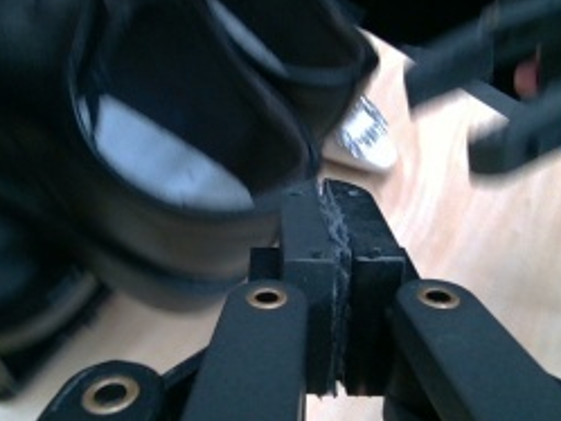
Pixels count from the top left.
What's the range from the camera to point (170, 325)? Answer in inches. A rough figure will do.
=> 13 inches.
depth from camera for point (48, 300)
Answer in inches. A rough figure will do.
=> 8 inches.
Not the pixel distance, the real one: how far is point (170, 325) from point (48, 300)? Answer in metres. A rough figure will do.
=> 0.12 metres.
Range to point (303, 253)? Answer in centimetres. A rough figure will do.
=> 8 centimetres.
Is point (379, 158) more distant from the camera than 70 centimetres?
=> No.
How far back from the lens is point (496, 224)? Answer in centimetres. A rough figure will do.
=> 46 centimetres.
